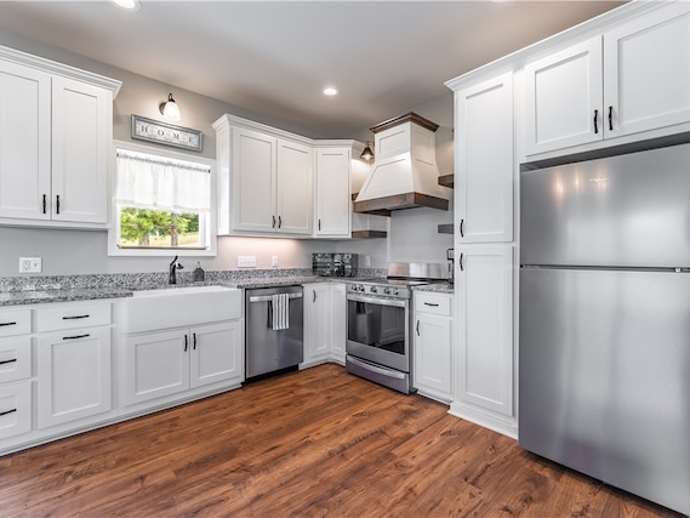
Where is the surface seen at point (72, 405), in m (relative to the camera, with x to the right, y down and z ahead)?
(-1.80, 0.97, 2.30)

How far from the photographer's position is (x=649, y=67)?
1.76m

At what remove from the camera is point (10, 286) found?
8.30ft

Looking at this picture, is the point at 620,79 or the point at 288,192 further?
the point at 288,192

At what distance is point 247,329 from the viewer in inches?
126

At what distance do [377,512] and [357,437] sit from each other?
2.23 feet

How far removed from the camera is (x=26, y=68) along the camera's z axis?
2.33 metres

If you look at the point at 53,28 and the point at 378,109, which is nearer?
the point at 53,28

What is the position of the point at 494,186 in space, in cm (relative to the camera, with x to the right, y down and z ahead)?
(105, -51, 243)

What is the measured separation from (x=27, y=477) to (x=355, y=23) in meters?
3.43

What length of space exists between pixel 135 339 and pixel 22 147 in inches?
58.7

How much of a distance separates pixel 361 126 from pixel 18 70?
129 inches

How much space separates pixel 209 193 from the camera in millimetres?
3555

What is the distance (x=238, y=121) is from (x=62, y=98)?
4.50ft

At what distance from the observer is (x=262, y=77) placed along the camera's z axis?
3.21 meters

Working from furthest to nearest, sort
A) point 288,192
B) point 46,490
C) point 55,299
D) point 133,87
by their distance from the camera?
point 288,192 → point 133,87 → point 55,299 → point 46,490

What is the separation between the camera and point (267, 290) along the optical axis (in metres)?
3.34

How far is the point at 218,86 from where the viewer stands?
339 cm

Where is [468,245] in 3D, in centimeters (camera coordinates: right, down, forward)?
(92, -10, 257)

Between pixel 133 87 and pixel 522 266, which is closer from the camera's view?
pixel 522 266

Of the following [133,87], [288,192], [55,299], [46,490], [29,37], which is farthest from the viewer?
[288,192]

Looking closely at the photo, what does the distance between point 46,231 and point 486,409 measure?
11.6 feet

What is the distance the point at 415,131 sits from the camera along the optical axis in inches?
133
